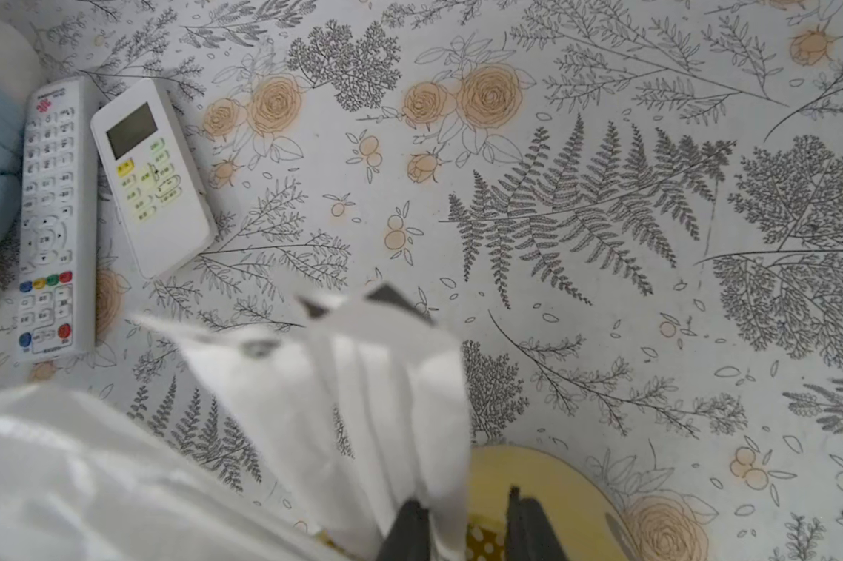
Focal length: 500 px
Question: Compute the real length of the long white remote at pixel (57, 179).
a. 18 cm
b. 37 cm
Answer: a.

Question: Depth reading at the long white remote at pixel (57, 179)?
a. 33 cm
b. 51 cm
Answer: a.

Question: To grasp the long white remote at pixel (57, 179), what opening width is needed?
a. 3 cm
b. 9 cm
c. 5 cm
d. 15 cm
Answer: c.

